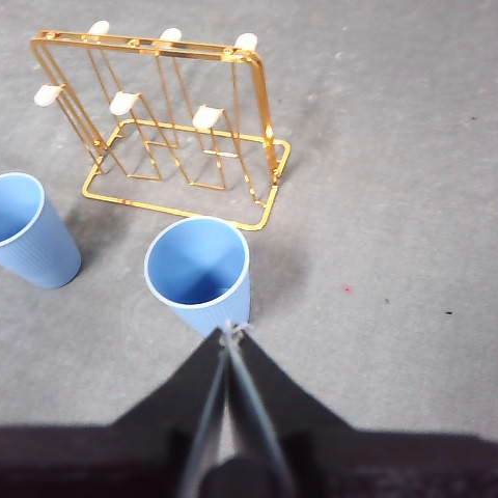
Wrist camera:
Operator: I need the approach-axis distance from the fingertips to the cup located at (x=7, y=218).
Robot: Approx. 33.6 cm.
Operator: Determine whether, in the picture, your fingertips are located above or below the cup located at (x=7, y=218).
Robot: Below.
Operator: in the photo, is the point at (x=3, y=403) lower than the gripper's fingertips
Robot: Yes.
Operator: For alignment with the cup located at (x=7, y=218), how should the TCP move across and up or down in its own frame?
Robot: 22.6 cm left, 7.1 cm down.
